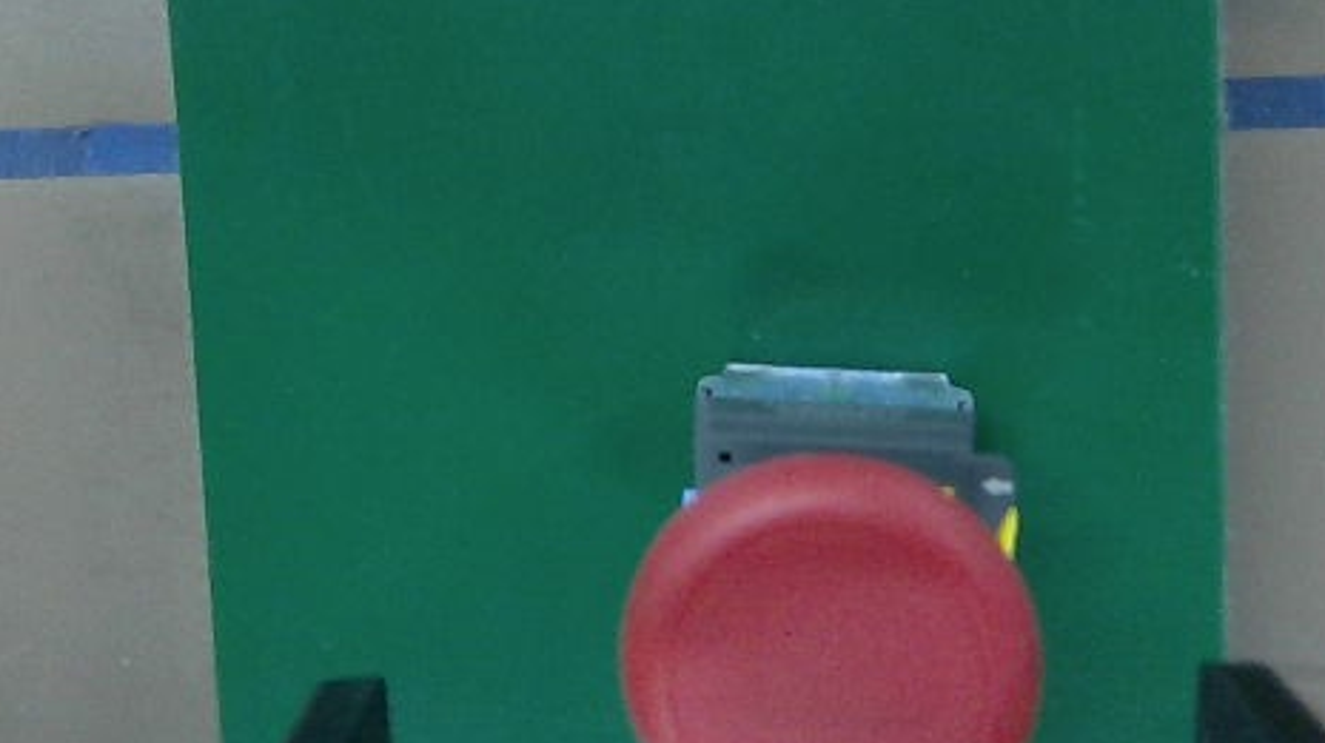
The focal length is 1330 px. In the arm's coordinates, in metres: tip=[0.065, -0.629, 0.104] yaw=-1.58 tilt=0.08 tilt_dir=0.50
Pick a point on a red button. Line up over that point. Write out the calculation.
Red button: at (830, 627)
Where the gripper would land: (784, 698)
Offset right in the image ≈ 0.006 m
Offset up in the image ≈ 0.011 m
Image right, in the arm's axes = (cos(yaw), sin(yaw)) = (cos(-1.58), sin(-1.58)) = (-0.009, -1.000)
Image up, in the arm's axes = (-sin(yaw), cos(yaw)) = (1.000, -0.009)
Move = offset right × image right + offset up × image up = 0.006 × (-0.009, -1.000) + 0.011 × (1.000, -0.009) = (0.011, -0.006) m
Target = tip + move = (0.065, -0.629) + (0.011, -0.006) = (0.076, -0.635) m
Length of the move = √(0.011² + (-0.006)²) = 0.013 m
Lined up already (within 0.02 m)? 0.013 < 0.02, so yes
